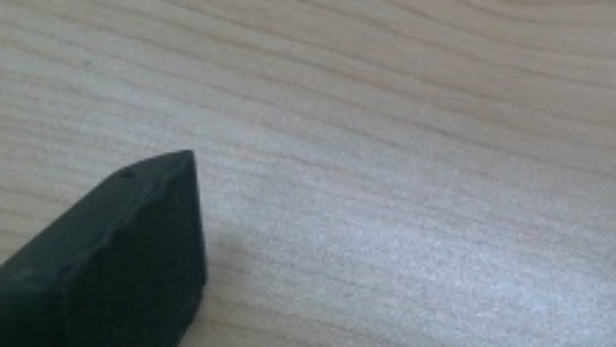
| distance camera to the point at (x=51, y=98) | 13 cm |
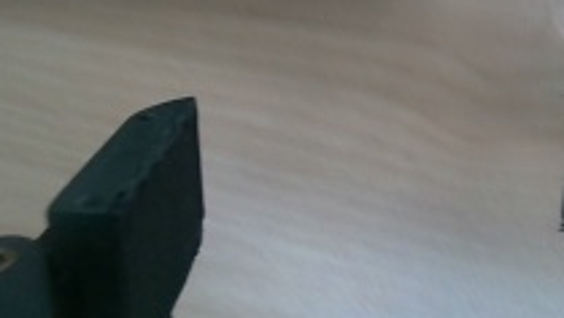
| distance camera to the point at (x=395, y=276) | 15 cm |
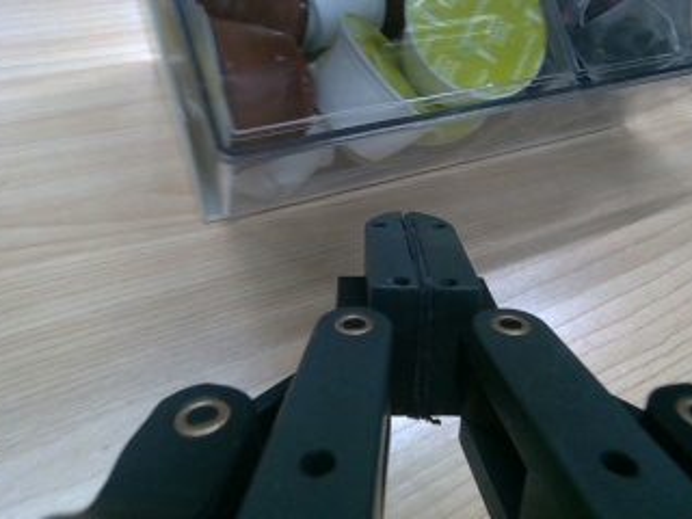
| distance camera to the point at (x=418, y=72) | 15 cm |
